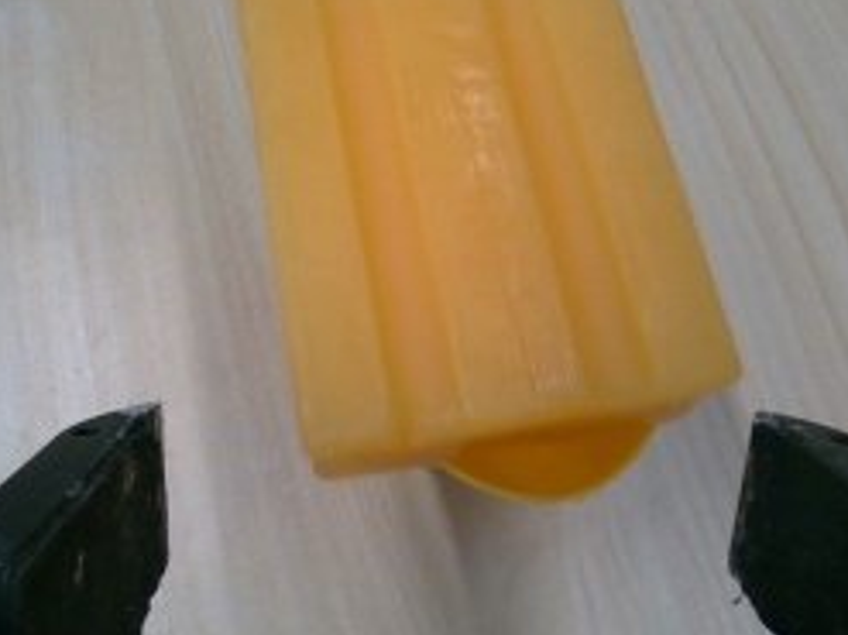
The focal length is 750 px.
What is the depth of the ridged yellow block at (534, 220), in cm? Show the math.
Physical span ~ 7.0 cm
Edges: (277, 256), (685, 199)
Apparent span = sqrt((685 - 277)**2 + (256 - 199)**2) = 412 px
Distance from the camera = focal length * physical span / apparent span = 750 * 7.0 / 412 = 12.7 cm
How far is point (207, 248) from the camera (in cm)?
22.2
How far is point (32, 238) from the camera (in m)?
0.22
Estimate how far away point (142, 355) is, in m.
0.21
